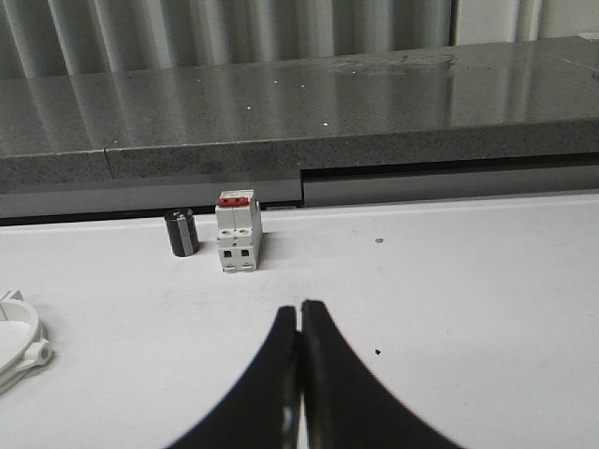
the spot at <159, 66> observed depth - 42.7in
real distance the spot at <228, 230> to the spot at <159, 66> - 30.1in
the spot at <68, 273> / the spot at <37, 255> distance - 2.6in
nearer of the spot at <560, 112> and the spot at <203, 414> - the spot at <203, 414>
